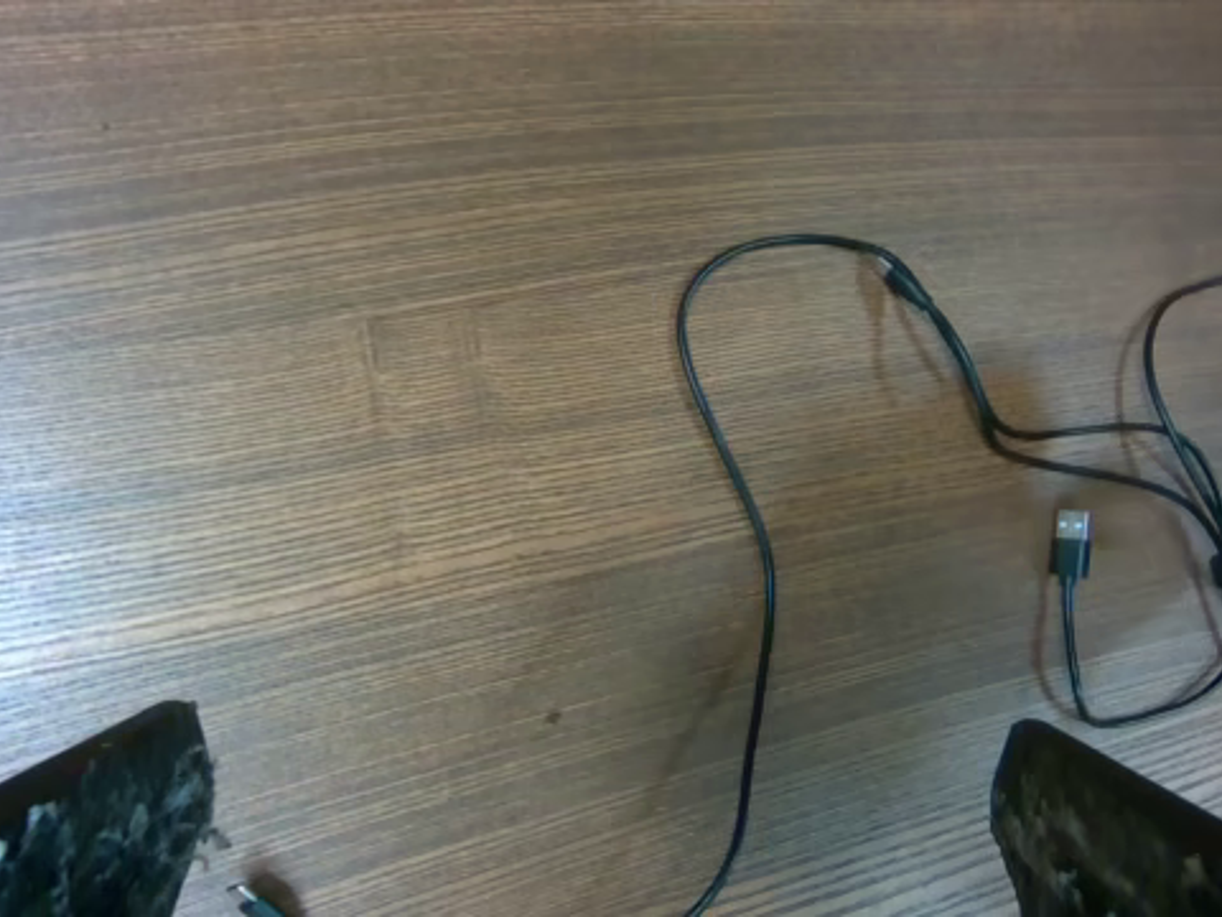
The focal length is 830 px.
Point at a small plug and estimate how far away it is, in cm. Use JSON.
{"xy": [1073, 533], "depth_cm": 35.8}
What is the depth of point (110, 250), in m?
0.272
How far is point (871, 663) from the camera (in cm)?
32.9
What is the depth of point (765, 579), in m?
0.320
